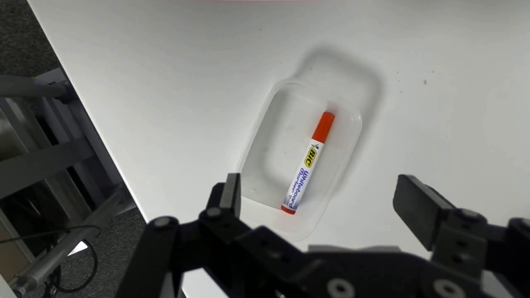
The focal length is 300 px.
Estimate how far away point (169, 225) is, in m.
0.107
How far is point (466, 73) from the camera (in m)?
0.385
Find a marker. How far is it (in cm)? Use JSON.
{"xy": [311, 154], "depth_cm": 35.8}
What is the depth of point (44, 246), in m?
0.838
